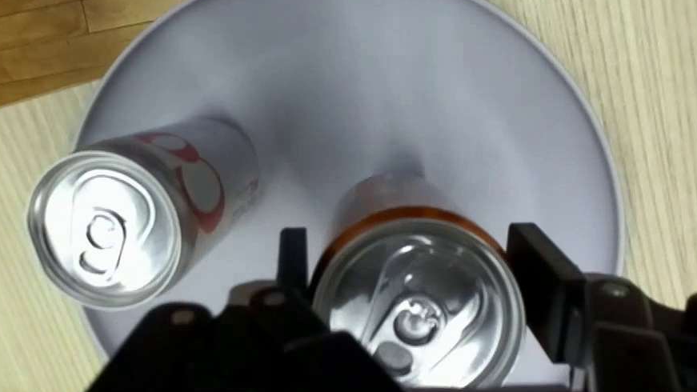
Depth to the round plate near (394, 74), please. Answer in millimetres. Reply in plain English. The depth of the round plate near (394, 74) is 268 millimetres.
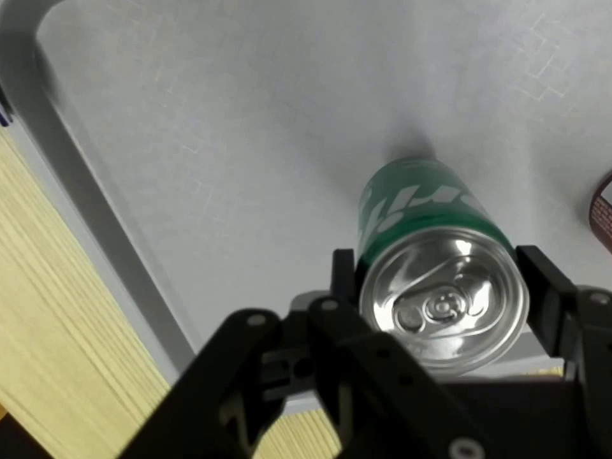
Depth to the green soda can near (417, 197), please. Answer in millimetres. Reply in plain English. The depth of the green soda can near (417, 197) is 168 millimetres.
